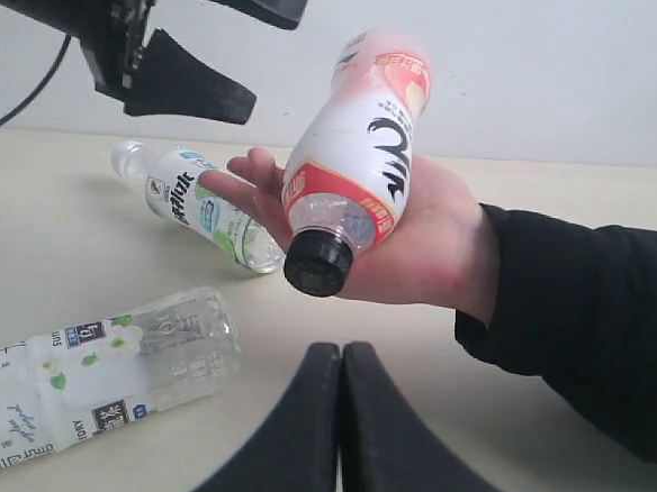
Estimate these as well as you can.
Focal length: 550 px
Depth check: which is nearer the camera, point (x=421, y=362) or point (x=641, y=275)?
point (x=641, y=275)
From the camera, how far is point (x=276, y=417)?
8.6 cm.
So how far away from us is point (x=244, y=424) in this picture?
Maybe 33.1 cm.
